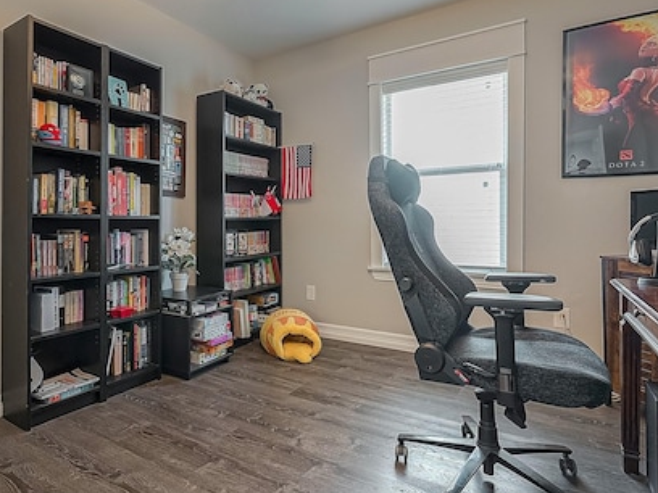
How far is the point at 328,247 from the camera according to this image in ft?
11.6

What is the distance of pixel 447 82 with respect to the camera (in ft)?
10.2

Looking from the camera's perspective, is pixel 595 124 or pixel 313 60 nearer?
pixel 595 124

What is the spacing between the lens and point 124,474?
1.56m

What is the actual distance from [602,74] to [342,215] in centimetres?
190

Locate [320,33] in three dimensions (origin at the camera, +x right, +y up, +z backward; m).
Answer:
(-0.09, 1.78, -3.31)

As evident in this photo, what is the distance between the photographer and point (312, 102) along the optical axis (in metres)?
3.54

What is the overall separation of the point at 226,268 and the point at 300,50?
6.74ft

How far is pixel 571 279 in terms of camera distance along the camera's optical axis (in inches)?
111

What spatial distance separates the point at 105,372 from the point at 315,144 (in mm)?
2391

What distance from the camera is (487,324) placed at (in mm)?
3104

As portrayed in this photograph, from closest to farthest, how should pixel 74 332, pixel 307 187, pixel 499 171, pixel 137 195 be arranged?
pixel 74 332, pixel 137 195, pixel 499 171, pixel 307 187

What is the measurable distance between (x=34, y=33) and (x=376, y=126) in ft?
7.81

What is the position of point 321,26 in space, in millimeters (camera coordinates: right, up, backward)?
(-78, 1777, -3194)

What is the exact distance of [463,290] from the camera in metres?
1.85

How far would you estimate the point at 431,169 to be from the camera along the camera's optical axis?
3.19 meters

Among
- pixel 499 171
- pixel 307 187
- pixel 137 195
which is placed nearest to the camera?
pixel 137 195

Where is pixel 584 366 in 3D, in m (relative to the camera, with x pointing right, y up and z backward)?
(0.79, -0.37, -1.44)

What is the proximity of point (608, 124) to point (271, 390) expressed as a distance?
8.44 feet

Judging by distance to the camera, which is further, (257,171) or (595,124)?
(257,171)

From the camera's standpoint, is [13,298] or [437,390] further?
[437,390]

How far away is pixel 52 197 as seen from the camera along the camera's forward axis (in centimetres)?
197

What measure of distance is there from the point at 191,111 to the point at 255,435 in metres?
2.40
